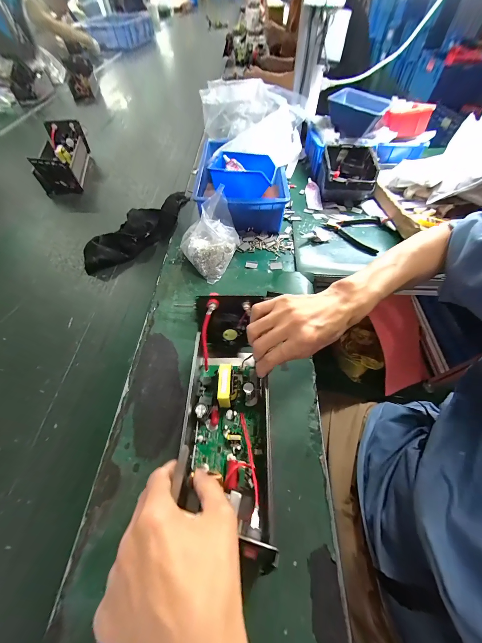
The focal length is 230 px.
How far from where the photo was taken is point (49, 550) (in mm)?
426

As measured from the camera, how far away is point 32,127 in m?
1.031

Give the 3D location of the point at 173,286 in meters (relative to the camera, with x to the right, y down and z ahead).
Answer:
(-0.130, -0.067, 0.447)

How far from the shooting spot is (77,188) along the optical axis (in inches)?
24.05

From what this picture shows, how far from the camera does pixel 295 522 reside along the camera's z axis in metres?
0.258

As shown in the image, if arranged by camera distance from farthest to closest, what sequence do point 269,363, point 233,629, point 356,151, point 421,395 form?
point 421,395 > point 356,151 > point 269,363 > point 233,629

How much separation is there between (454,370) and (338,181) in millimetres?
849

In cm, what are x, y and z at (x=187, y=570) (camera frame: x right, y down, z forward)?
(-3.2, 15.0, 13.9)

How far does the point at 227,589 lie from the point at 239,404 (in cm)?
18.7

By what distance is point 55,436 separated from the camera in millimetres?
437

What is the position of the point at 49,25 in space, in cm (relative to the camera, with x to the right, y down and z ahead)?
(-94.7, -146.4, 114.1)

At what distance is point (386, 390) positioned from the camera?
3.502 ft

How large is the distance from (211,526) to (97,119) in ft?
4.829

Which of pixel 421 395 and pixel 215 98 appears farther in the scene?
pixel 421 395

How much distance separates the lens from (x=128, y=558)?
148mm

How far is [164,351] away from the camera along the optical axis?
0.375m

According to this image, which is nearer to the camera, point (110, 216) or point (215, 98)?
point (215, 98)

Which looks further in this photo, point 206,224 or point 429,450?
point 206,224

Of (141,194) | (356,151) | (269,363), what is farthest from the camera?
(141,194)

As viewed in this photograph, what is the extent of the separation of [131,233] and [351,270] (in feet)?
1.558

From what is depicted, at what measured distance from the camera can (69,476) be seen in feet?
1.394

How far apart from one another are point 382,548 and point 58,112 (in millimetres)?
1726

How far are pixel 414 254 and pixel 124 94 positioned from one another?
8.865 ft
